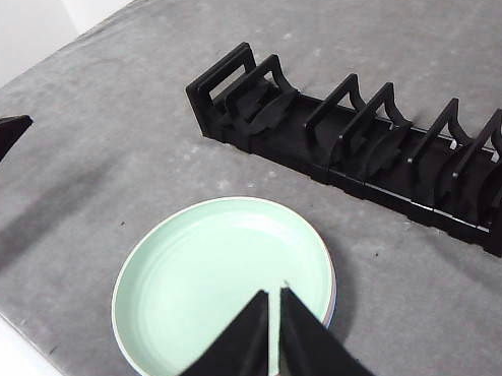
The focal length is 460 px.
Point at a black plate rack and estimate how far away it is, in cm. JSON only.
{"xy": [457, 185], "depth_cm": 41.1}
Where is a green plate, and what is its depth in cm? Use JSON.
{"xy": [197, 267], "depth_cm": 47.3}
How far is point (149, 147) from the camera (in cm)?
64.4
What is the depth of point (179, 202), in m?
0.558
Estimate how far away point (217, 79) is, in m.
0.599
